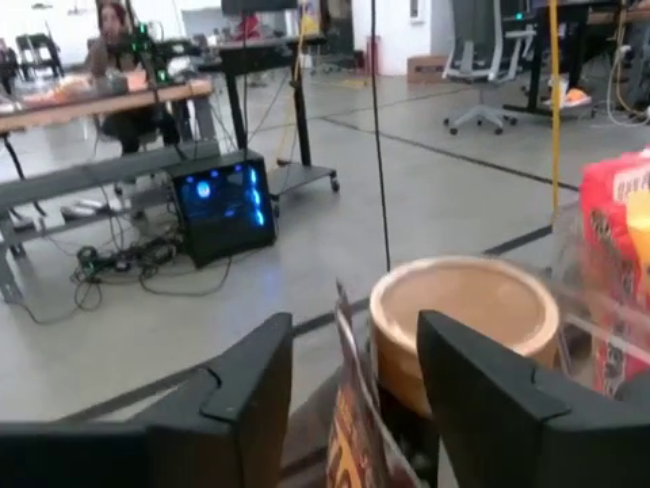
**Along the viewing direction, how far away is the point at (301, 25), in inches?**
96.5

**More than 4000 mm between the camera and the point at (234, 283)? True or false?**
False.

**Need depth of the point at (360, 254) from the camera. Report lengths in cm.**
216.1

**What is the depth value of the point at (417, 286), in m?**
0.151

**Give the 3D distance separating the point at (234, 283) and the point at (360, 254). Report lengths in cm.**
62.3

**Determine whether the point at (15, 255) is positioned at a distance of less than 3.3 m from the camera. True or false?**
True.

